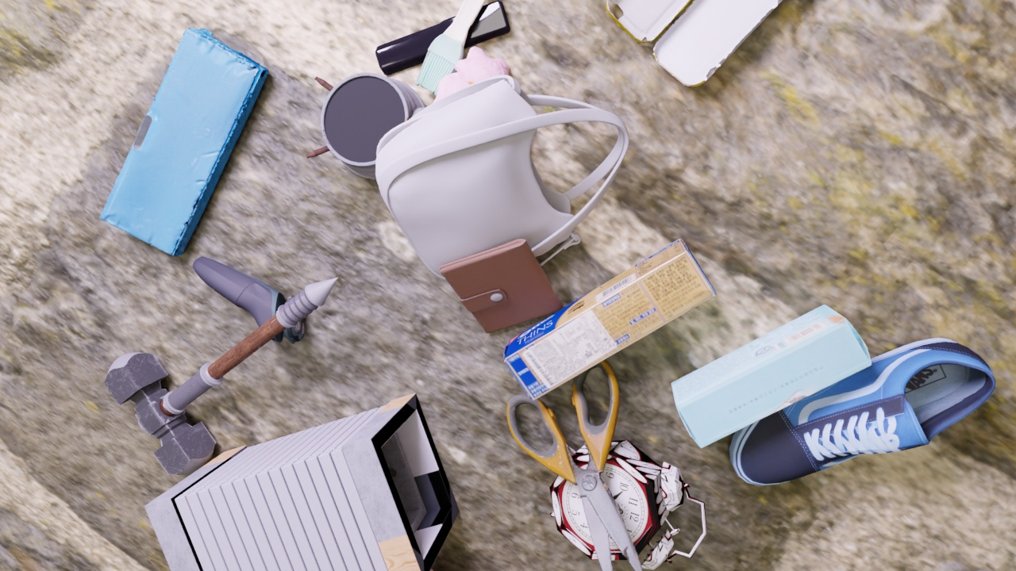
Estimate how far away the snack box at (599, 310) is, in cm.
71.2
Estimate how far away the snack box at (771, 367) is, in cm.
68.9
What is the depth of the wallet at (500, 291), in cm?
70.8
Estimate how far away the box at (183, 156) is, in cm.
76.7
